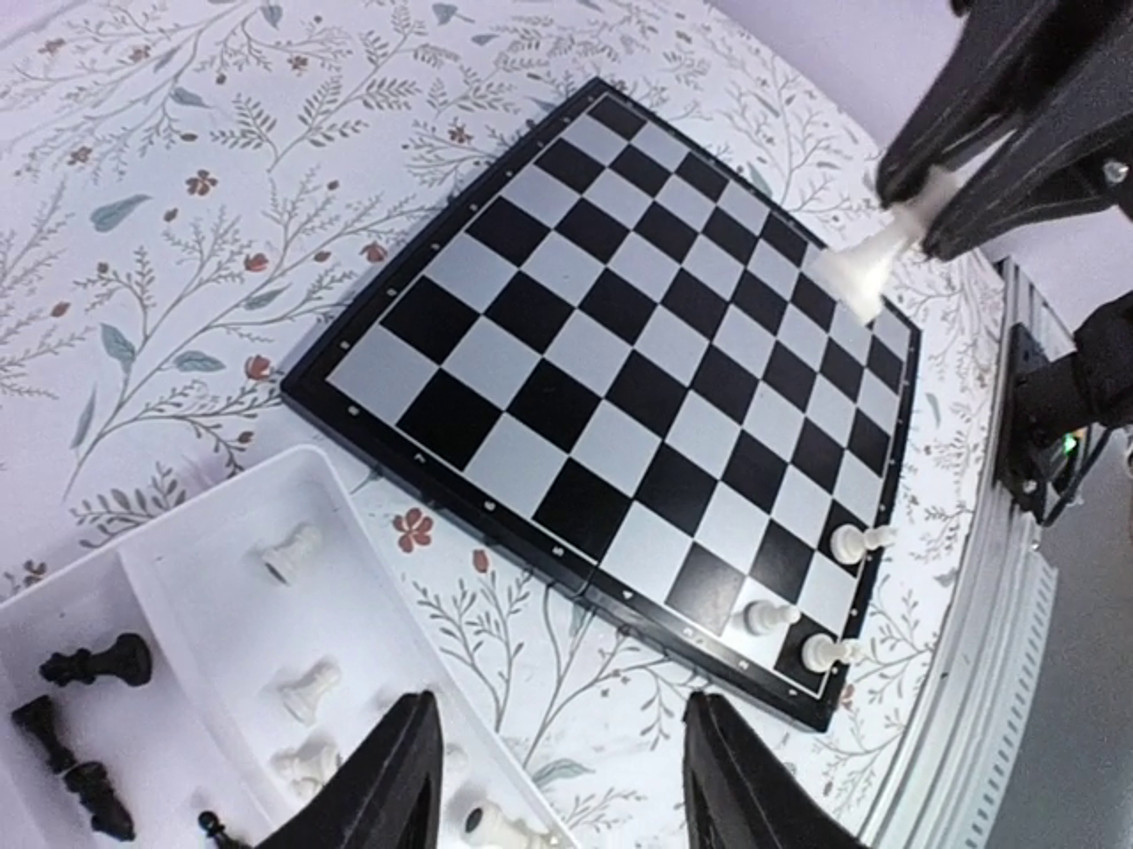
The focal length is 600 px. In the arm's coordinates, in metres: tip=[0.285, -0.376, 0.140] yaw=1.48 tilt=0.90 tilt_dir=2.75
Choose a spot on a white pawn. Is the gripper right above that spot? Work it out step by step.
White pawn: pixel (301, 697)
Where the gripper would land: (455, 689)
Gap right in the image ≈ -0.053 m
Gap up in the image ≈ -0.008 m
Image right, in the arm's axes = (cos(yaw), sin(yaw)) = (cos(1.48), sin(1.48)) = (0.091, 0.996)
Image up, in the arm's axes = (-sin(yaw), cos(yaw)) = (-0.996, 0.091)
Move = gap right × image right + gap up × image up = -0.053 × (0.091, 0.996) + (-0.008) × (-0.996, 0.091) = (0.003, -0.054) m
Goal = tip + move = (0.285, -0.376) + (0.003, -0.054) = (0.288, -0.430) m
Distance to move = √(0.003² + (-0.054)²) = 0.054 m
Lined up (within 0.02 m)? 0.054 ≥ 0.02, so no
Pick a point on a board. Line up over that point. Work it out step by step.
Board: pixel (604, 363)
Where the gripper would land: (455, 689)
Gap right in the image ≈ 0.061 m
Gap up in the image ≈ 0.136 m
Image right, in the arm's axes = (cos(yaw), sin(yaw)) = (cos(1.48), sin(1.48)) = (0.091, 0.996)
Image up, in the arm's axes = (-sin(yaw), cos(yaw)) = (-0.996, 0.091)
Move = gap right × image right + gap up × image up = 0.061 × (0.091, 0.996) + 0.136 × (-0.996, 0.091) = (-0.130, 0.073) m
Goal = tip + move = (0.285, -0.376) + (-0.130, 0.073) = (0.155, -0.303) m
Distance to move = √((-0.130)² + 0.073²) = 0.149 m
Lined up before moving (within 0.02 m)? 0.149 ≥ 0.02, so no
